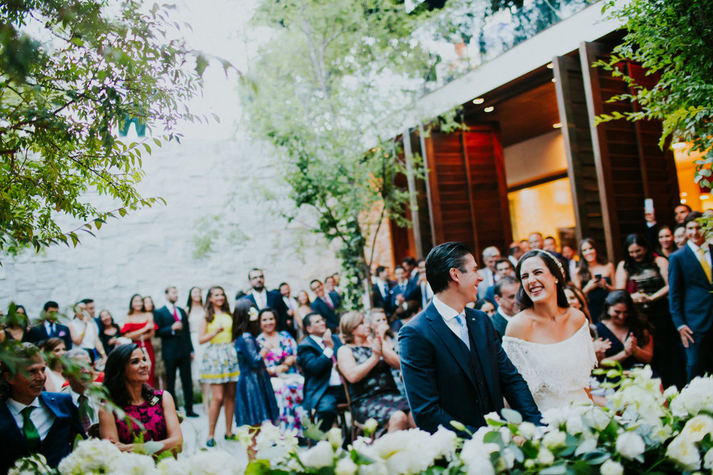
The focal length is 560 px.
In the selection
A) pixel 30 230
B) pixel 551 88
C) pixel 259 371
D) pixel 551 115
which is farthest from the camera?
pixel 551 115

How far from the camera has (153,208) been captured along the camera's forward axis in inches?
505

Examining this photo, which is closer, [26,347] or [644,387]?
[26,347]

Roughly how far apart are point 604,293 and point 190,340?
250 inches

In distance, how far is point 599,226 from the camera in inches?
324

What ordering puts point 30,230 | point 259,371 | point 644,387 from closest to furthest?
point 644,387 → point 30,230 → point 259,371

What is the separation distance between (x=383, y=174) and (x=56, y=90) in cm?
901

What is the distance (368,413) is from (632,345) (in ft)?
7.92

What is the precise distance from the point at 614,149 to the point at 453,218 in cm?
408

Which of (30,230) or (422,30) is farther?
(422,30)

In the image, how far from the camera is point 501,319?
15.5 feet

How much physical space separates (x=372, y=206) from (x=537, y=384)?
837 centimetres

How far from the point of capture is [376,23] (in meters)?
11.5

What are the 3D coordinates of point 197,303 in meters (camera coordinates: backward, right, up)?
(-10.30, -2.93, -1.21)

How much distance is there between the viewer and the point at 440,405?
2.66 m

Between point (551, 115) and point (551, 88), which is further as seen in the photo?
point (551, 115)

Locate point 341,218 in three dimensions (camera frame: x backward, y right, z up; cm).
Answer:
(-1059, -28, 35)

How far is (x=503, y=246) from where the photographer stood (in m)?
12.1

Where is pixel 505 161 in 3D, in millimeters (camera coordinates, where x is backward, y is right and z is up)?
(-14750, 3946, 2015)

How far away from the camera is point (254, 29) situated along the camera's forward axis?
41.5ft

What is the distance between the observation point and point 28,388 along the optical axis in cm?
319

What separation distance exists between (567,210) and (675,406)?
12.0 m

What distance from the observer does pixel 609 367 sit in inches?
205
